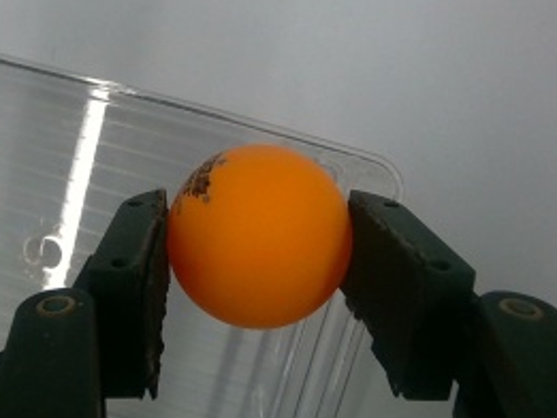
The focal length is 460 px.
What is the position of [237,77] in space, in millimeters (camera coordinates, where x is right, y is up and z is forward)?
(-19, 59, 206)

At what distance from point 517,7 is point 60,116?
20.4cm

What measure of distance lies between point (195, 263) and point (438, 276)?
0.129ft

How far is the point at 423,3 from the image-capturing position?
204 mm

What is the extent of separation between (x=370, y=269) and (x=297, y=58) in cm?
14.4

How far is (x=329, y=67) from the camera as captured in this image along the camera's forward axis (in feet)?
0.678

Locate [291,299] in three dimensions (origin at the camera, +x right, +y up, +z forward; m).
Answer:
(0.002, -0.016, 0.082)

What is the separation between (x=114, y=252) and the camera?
7.0 centimetres

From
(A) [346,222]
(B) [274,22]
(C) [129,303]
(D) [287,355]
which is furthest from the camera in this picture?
(D) [287,355]

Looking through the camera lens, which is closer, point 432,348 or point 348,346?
point 432,348

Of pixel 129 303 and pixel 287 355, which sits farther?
pixel 287 355

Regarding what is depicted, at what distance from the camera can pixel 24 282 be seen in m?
0.215

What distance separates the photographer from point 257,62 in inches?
8.08

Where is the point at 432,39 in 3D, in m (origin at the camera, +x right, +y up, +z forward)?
(0.065, 0.073, 0.207)

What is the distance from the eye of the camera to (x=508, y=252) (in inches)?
8.71

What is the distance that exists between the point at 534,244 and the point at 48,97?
230 mm

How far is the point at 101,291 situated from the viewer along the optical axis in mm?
65

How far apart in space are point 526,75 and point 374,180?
76mm

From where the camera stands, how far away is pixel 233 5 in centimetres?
20.1

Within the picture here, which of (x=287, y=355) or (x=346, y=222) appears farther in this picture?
(x=287, y=355)

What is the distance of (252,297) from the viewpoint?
0.080m

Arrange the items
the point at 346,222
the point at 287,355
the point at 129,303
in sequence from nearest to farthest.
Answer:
the point at 129,303
the point at 346,222
the point at 287,355

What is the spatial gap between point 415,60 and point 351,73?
27 millimetres
